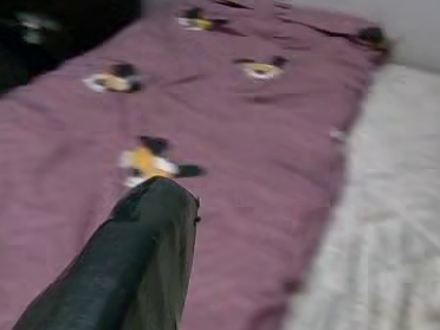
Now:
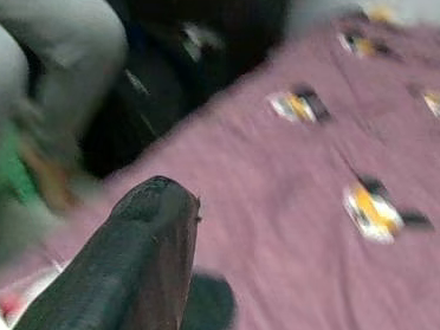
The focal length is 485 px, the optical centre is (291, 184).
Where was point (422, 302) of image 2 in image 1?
hidden
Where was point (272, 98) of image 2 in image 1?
[88, 75]
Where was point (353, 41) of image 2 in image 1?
[192, 18]
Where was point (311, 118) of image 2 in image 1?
[121, 91]
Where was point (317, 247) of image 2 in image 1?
[74, 200]
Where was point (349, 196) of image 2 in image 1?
[127, 155]
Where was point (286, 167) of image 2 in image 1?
[74, 134]
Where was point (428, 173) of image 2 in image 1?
[222, 131]
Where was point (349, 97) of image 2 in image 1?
[168, 70]
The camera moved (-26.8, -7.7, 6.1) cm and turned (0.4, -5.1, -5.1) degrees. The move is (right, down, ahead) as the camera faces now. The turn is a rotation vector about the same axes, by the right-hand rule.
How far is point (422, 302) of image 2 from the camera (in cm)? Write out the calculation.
In image 1: hidden, so can't triangulate
Estimated depth ~ 56.9 cm
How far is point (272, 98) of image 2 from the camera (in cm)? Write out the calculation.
In image 1: (88, 75)
Lens distortion: small
With the camera's turn undone = (88, 75) rotated by (-0.4, 5.1, 5.1) degrees = (147, 67)
Parallax in x = 147 - 272 = -125 px
Pixels from centre = 147 - 291 = -144 px
Depth = (focal length * move right - pixels from centre * move ahead) / parallax = (485 * (-26.8) - (-144) * 6.1) / (-125) = (-12998 - (-878.4)) / (-125) = -12119.6 / (-125) = 97.0 cm
